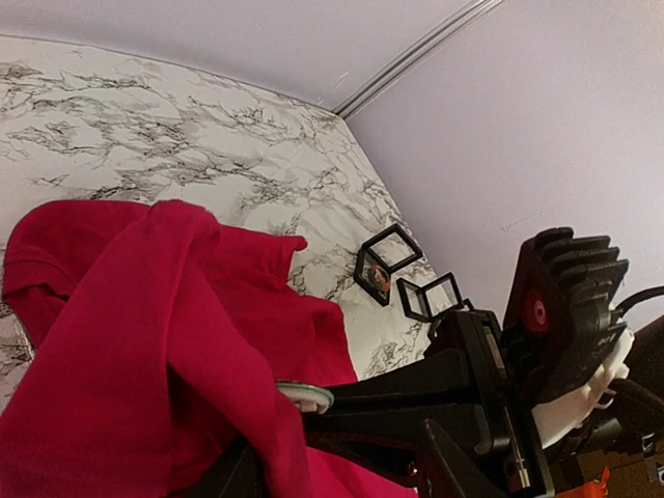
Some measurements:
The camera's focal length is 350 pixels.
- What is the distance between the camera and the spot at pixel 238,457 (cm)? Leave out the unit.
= 7.2
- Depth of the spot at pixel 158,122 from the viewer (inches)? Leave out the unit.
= 13.6
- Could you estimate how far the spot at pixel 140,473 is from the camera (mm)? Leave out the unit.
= 80
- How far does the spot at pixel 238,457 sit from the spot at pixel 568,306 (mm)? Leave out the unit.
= 88
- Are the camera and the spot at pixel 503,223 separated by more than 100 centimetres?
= Nope
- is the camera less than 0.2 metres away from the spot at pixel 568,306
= Yep
